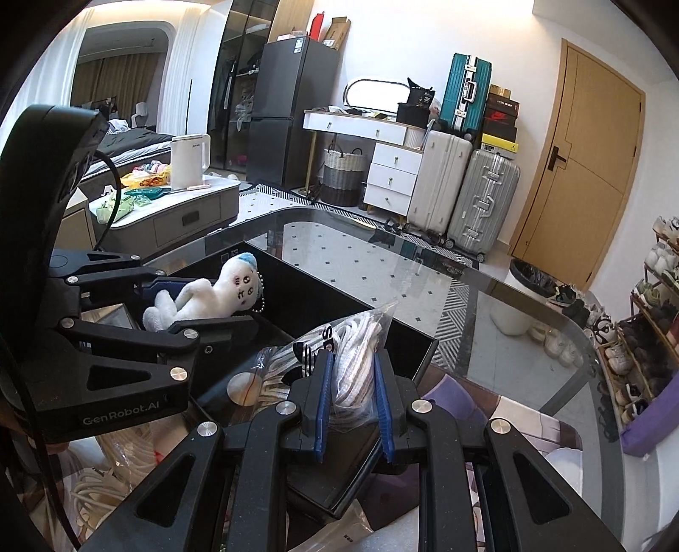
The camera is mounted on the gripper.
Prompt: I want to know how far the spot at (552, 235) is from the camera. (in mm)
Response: Approximately 1644 mm

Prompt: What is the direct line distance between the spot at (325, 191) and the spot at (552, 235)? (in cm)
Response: Approximately 192.6 cm

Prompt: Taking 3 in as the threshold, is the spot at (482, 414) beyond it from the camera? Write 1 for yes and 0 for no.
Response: 1

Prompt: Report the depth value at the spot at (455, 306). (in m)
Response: Approximately 0.353 m

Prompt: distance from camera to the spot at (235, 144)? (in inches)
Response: Approximately 87.3 in

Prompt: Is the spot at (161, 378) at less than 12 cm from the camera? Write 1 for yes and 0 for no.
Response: 1

